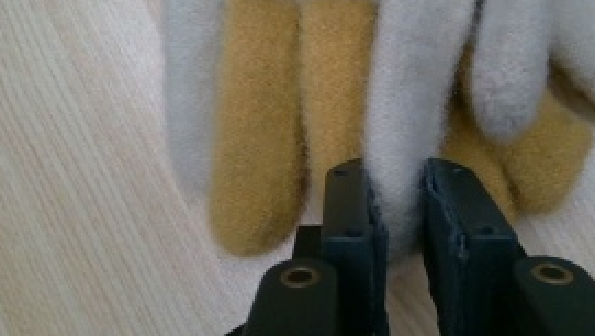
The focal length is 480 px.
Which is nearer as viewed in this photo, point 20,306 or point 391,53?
point 391,53

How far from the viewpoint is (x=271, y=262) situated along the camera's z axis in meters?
0.126

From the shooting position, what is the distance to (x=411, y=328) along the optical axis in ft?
0.382

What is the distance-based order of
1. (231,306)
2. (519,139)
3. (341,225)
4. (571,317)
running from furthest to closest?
(231,306) > (519,139) > (341,225) > (571,317)

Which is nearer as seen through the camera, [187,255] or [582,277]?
[582,277]

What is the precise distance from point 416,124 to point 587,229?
0.187 ft

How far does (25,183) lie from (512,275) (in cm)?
13.3

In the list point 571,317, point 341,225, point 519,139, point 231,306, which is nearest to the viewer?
point 571,317

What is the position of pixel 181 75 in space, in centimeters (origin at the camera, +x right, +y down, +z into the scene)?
(-3.1, -2.5, 13.4)

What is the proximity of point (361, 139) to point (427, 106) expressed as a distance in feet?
0.050

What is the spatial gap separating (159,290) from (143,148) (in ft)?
0.128

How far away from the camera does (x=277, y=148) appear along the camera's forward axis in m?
0.119

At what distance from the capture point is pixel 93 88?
143mm

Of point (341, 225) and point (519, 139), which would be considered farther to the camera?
point (519, 139)

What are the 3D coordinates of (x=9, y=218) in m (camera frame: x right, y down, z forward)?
(-0.080, 0.014, 0.144)

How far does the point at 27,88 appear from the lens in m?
0.147

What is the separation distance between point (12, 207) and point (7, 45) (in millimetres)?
48

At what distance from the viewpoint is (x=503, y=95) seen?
102 mm

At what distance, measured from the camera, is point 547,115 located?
0.104 m

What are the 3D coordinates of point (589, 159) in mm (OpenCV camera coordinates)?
(73, -2, 111)

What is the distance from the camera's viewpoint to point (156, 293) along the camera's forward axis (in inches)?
5.21

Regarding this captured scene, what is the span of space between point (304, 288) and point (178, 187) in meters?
0.075

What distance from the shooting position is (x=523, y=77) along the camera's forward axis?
102mm
